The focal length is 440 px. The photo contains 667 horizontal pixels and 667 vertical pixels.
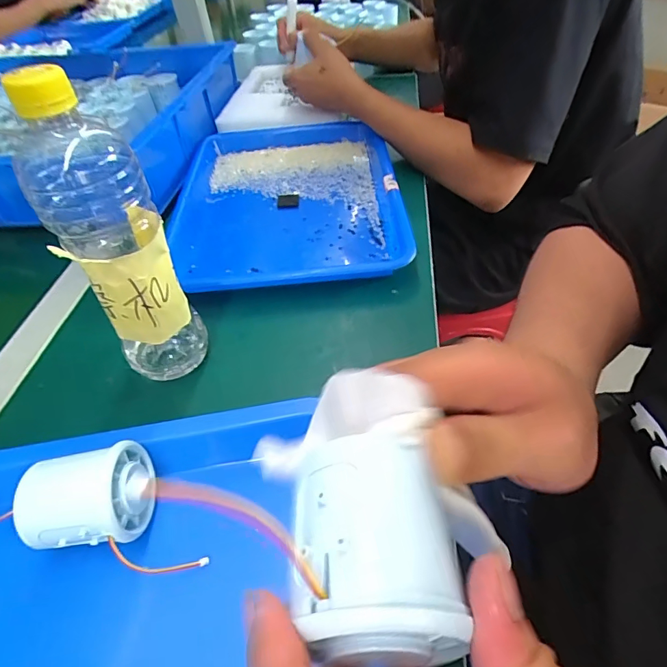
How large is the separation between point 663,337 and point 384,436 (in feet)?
0.755

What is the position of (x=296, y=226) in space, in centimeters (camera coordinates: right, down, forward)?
(-4.2, -12.1, 49.7)

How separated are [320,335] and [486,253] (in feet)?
1.267

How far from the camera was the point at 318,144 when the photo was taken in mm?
634

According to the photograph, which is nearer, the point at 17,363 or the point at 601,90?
the point at 17,363

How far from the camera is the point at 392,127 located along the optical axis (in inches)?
22.34

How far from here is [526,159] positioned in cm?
49.8

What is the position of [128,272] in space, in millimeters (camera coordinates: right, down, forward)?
(-130, -38, 279)

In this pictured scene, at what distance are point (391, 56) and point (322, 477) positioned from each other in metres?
0.860

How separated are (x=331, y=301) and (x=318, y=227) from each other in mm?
111

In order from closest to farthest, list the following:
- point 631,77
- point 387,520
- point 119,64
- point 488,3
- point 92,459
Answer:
point 387,520 → point 92,459 → point 488,3 → point 631,77 → point 119,64

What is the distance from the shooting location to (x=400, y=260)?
16.03 inches

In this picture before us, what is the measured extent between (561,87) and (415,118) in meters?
0.162

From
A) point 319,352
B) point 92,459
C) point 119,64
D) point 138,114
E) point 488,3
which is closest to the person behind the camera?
point 92,459

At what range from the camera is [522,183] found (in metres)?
0.527

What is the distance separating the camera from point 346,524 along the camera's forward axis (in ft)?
0.431

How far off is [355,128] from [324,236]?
0.248 meters

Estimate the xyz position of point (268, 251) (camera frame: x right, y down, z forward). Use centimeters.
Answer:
(-6.8, -8.6, 46.6)

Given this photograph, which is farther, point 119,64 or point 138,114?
point 119,64

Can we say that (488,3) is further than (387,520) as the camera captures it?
Yes

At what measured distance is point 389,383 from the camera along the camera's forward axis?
15.4 cm

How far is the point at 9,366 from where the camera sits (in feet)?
1.239

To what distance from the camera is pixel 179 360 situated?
0.369 metres
